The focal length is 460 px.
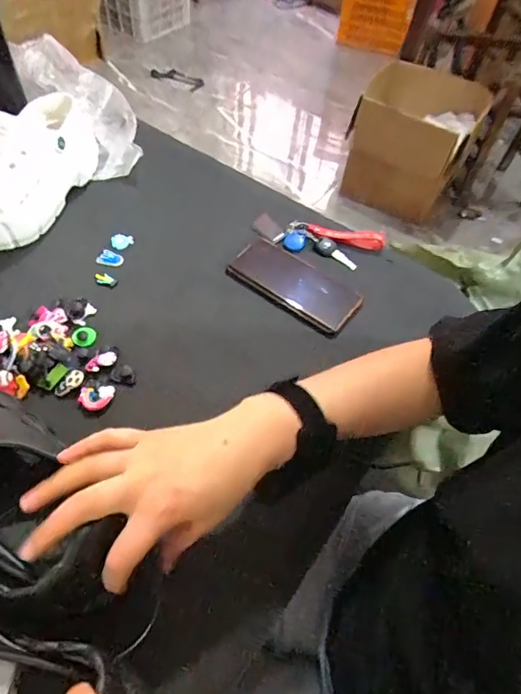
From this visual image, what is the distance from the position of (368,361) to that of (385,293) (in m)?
0.22

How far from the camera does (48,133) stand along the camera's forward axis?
0.56 m

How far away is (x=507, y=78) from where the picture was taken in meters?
1.86

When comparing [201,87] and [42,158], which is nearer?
[42,158]

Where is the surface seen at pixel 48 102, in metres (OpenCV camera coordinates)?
(-0.282, -0.325, 0.606)

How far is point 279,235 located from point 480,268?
42.9 cm

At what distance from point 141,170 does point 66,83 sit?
0.657ft

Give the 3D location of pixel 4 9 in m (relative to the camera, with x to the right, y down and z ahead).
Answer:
(-1.129, -1.484, 2.008)

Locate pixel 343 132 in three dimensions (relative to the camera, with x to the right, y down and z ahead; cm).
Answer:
(40.4, -104.1, 221.4)

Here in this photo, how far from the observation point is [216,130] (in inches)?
85.25

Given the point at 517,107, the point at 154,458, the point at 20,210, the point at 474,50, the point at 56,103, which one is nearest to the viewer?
the point at 154,458

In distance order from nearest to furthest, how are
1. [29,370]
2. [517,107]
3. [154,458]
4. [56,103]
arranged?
1. [154,458]
2. [29,370]
3. [56,103]
4. [517,107]

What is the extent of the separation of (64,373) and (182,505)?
23.2 centimetres

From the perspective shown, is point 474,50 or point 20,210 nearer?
point 20,210

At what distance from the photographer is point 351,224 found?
1932 mm

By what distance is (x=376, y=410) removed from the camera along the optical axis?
394 mm

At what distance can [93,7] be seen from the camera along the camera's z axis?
2.29m

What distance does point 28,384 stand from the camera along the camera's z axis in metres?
0.45

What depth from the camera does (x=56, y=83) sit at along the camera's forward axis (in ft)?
2.28

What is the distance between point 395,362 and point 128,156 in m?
0.49

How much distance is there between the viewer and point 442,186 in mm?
2005

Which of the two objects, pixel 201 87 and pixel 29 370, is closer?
pixel 29 370

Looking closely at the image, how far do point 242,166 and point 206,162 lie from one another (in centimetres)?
161.0
